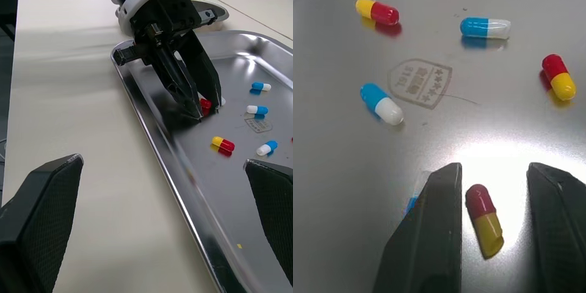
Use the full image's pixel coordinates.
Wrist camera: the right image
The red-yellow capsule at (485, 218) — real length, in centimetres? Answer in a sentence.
I make the red-yellow capsule at (485, 218) about 2.1 cm.
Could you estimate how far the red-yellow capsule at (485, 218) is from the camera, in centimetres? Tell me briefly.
Depth: 9.5 cm.
